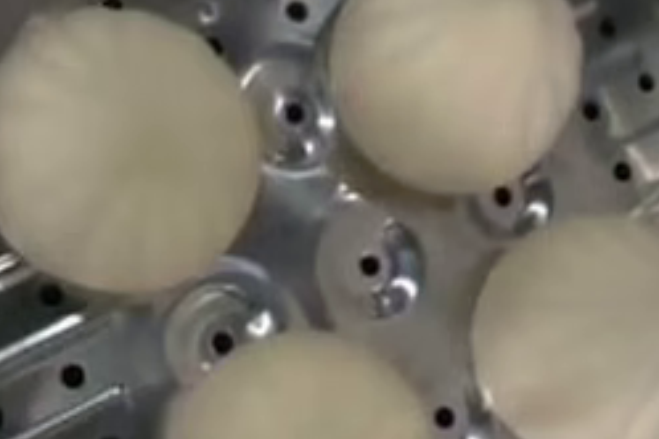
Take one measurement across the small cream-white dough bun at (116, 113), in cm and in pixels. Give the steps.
Real size ≈ 7.0 cm
Opposite edges: (116, 11), (116, 292)
Apparent size = 292 - 11 = 281 px
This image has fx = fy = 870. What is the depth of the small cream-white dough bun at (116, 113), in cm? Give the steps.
Depth = focal length × real size / apparent size = 870 × 7.0 / 281 = 21.7 cm
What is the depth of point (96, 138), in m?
0.203
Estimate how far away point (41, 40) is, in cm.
21.2
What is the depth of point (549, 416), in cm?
24.0
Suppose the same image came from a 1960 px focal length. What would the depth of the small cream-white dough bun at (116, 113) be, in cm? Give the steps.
Depth = focal length × real size / apparent size = 1960 × 7.0 / 281 = 48.8 cm
